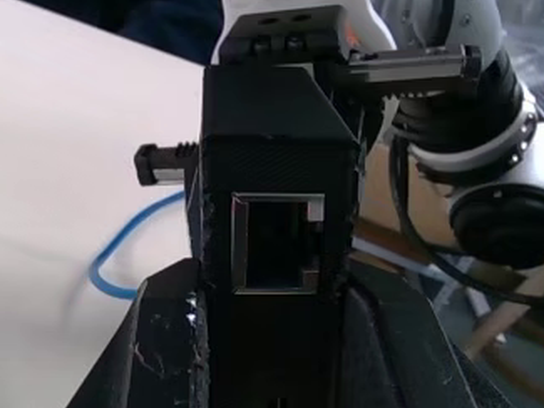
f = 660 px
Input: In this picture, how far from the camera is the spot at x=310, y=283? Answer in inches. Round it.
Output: 4 in.
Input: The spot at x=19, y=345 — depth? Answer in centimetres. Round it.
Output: Close to 28 cm.
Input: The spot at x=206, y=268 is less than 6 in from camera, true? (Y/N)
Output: Y.
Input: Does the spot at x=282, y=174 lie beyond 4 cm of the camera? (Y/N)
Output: Y.
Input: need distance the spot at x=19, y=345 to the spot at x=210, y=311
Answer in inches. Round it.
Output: roughly 8 in
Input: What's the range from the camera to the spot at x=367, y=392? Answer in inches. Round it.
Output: Maybe 3 in.
